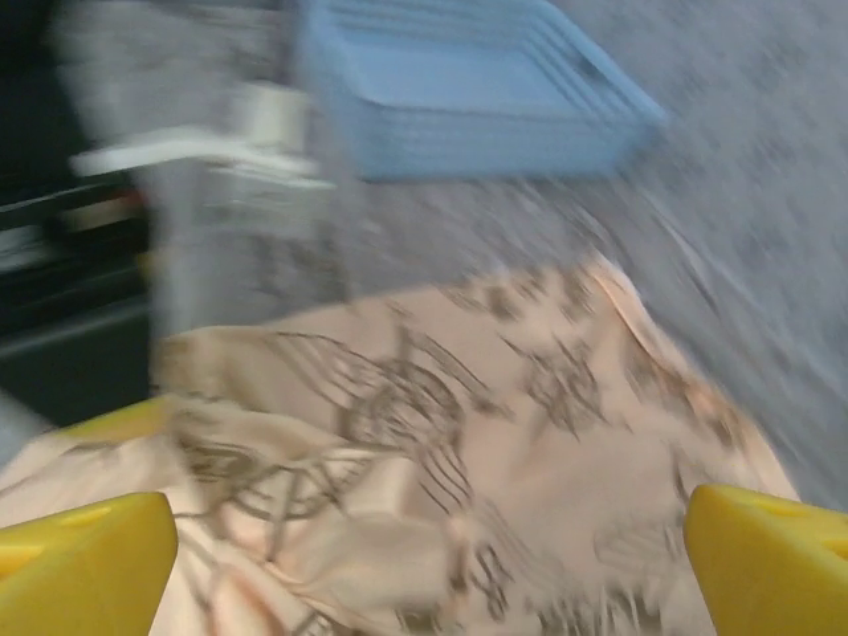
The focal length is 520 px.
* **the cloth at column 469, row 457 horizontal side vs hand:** right
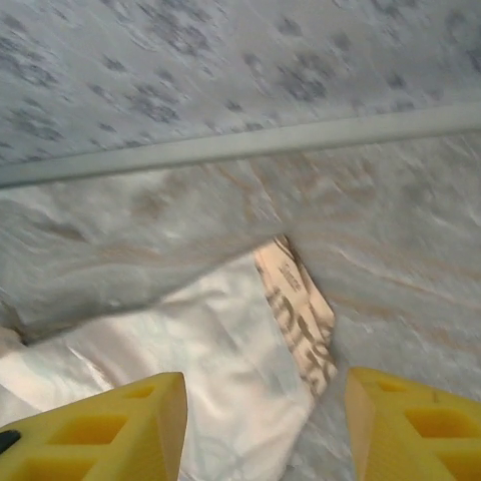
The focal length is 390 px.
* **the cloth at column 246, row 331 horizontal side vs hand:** left
